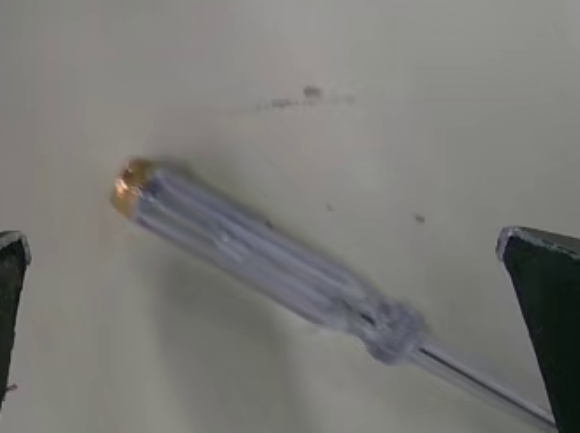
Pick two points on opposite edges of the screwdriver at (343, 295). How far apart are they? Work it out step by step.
Real size ≈ 1.4 cm
Endpoints: (325, 327), (357, 273)
Size in pixels = √((357 − 325)² + (327 − 273)²) = 63 px
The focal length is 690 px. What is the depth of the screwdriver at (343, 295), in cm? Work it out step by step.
Distance = focal length × real size ÷ size in pixels = 690 × 1.4 ÷ 63 = 15.3 cm
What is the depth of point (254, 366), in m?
0.139
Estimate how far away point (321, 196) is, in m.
0.150
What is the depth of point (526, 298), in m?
0.094
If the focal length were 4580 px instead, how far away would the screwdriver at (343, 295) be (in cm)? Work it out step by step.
Distance = focal length × real size ÷ size in pixels = 4580 × 1.4 ÷ 63 = 101.8 cm
